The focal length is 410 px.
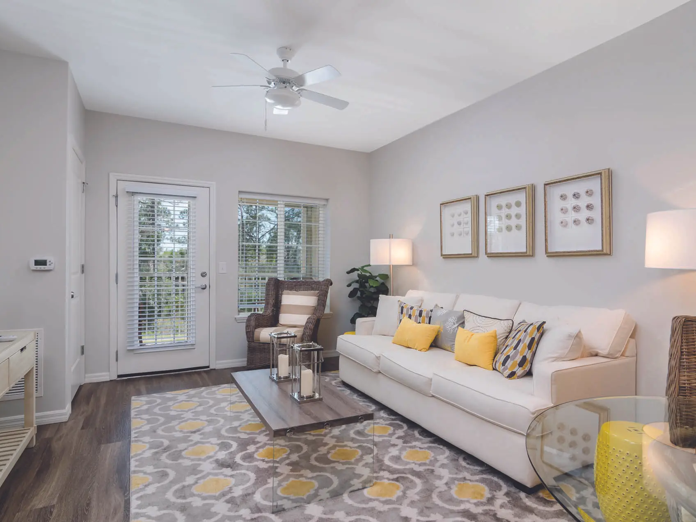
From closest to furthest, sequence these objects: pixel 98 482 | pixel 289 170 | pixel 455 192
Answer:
pixel 98 482
pixel 455 192
pixel 289 170

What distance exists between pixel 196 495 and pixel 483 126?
358 centimetres

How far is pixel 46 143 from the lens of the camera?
303cm

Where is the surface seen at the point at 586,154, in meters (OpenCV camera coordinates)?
(1.69, -0.75, 2.94)

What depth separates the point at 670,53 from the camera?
249cm

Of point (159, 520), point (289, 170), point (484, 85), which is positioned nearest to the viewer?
point (159, 520)

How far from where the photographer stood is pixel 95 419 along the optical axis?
3.09 m

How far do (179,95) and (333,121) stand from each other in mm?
1524

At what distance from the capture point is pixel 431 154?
4449mm

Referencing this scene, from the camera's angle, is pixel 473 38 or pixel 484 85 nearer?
pixel 473 38

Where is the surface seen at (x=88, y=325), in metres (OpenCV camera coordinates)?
(-2.57, 0.64, 4.03)

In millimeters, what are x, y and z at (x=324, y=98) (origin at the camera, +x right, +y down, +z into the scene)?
(-177, -1212, 3064)

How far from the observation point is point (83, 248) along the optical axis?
13.1ft

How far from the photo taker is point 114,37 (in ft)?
9.02

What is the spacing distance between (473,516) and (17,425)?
310 centimetres

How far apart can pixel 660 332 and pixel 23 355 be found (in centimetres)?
387

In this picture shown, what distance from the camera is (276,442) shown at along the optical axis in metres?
2.75

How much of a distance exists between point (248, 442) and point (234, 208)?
2792mm

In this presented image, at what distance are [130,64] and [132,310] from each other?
239cm

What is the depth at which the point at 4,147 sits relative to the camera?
2.92 metres

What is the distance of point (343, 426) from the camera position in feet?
9.80

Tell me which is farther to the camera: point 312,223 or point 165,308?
point 312,223

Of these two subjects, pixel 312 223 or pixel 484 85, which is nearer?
pixel 484 85
